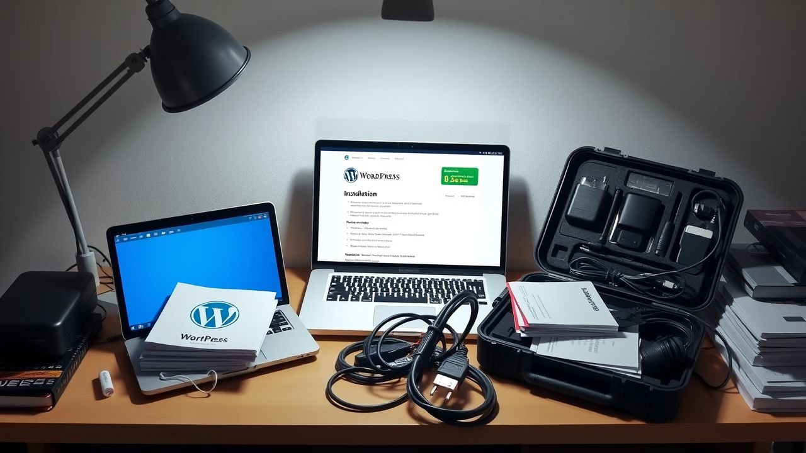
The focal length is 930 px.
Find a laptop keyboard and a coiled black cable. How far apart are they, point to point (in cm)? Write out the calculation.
Laptop keyboard: pixel (400, 289), depth ≈ 168.8 cm
Coiled black cable: pixel (417, 363), depth ≈ 142.7 cm
Offset in the image plane ≈ 10.1 cm
Depth offset = 168.8 - 142.7 = 26.1 cm
Total distance = √(offset in the image plane² + depth offset²) = √(10.1² + 26.1²) = 28.0 cm
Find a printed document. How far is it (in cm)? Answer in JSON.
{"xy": [213, 320], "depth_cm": 149.1}
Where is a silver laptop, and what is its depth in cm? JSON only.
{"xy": [203, 264], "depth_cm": 158.5}
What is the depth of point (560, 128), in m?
1.748
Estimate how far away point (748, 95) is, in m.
1.728
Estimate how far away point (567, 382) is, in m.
1.426
